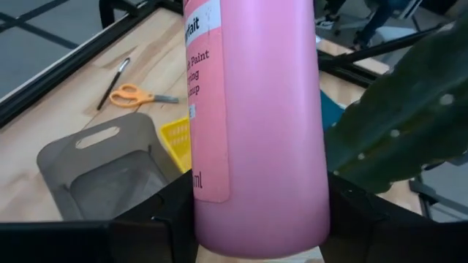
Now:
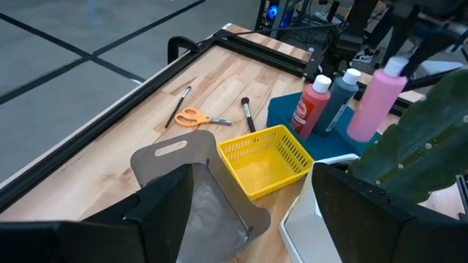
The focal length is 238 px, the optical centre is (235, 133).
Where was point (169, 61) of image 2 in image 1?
[103, 27]
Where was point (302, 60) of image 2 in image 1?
hidden
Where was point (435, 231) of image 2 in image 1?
on the gripper
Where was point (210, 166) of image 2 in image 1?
[153, 153]
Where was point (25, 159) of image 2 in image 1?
out of view
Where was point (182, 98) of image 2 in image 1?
[118, 72]
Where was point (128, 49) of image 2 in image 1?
[66, 13]
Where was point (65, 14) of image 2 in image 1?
out of view
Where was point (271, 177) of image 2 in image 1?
hidden
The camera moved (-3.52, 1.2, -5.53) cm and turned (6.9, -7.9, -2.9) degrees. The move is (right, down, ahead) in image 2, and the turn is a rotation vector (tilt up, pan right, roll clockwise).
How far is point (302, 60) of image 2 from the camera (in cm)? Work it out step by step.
Match in image 1: hidden, so can't triangulate
Depth by eye ≈ 77.6 cm
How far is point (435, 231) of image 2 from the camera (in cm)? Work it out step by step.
Match in image 1: it moves with the camera, so can't triangulate
Depth by eye ≈ 5.0 cm
